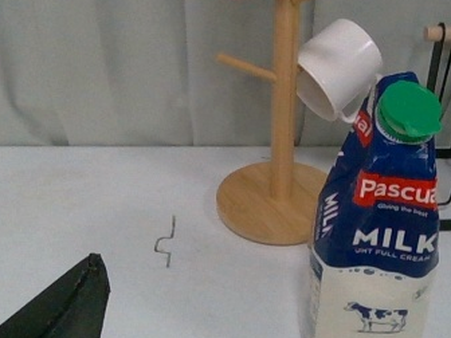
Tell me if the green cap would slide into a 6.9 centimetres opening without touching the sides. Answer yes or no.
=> Yes.
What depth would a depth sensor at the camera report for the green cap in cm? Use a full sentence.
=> The green cap sits 26.6 centimetres from the camera.
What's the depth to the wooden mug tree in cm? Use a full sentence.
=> Seen from the camera, the wooden mug tree lies at a depth of 52.4 centimetres.
